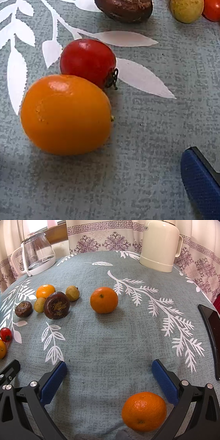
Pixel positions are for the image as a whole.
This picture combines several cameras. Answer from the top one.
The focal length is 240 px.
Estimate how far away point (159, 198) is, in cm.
9.6
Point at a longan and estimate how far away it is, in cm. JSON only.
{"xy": [186, 4], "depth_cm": 14.9}
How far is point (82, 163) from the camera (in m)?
0.109
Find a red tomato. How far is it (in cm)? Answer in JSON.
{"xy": [88, 59], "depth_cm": 11.7}
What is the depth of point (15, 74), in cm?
14.1
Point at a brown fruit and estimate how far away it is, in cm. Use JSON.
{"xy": [123, 0], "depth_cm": 14.8}
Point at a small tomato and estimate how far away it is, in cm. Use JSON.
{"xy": [216, 3], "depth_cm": 15.1}
